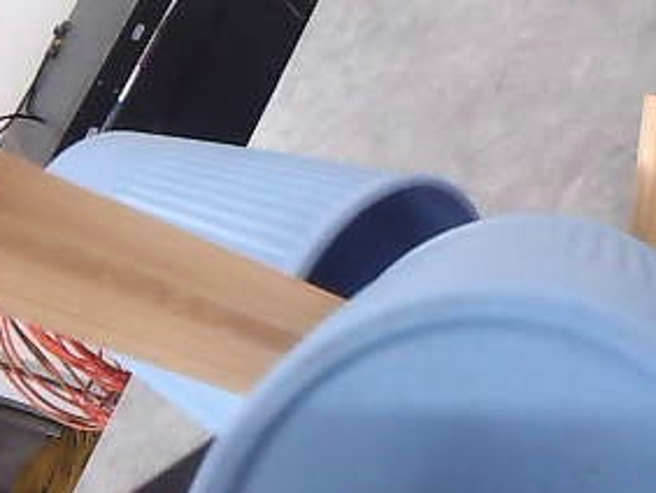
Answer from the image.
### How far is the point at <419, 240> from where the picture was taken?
Around 10.3 inches.

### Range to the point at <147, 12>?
Around 73.1 inches.

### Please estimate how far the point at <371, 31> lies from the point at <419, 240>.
Around 23.1 inches.

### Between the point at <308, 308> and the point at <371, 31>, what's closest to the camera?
The point at <308, 308>.

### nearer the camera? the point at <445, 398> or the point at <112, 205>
The point at <445, 398>.

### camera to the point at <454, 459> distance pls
Around 3.7 inches.

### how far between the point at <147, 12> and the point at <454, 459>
Around 72.3 inches.

